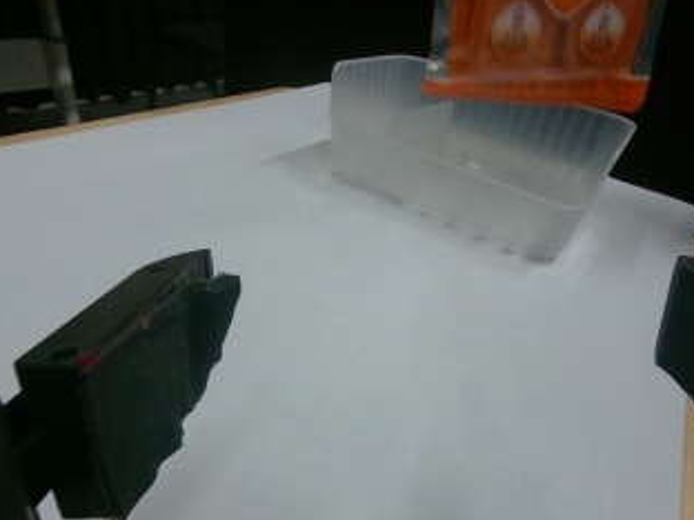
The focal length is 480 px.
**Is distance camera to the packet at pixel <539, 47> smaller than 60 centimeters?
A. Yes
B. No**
A. Yes

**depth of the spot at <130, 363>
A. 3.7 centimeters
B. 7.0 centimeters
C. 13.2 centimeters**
B. 7.0 centimeters

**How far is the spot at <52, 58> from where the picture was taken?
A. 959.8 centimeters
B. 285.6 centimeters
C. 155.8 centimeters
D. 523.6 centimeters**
C. 155.8 centimeters

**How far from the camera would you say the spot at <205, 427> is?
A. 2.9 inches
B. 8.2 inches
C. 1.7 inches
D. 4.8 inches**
B. 8.2 inches

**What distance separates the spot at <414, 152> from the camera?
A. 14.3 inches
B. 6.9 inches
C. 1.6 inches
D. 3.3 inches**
A. 14.3 inches

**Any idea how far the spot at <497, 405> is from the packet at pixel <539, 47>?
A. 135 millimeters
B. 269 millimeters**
B. 269 millimeters

